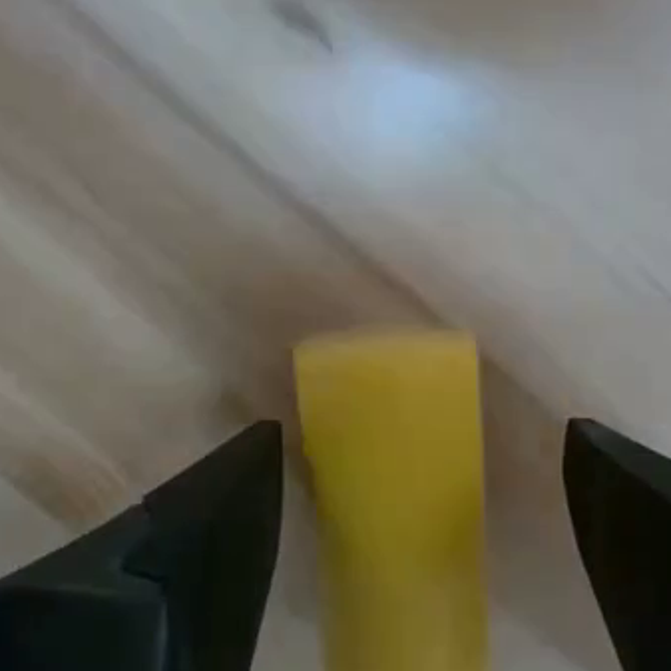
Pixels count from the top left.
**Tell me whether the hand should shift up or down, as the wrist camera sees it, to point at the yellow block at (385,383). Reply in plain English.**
It has to go up to point at the yellow block.

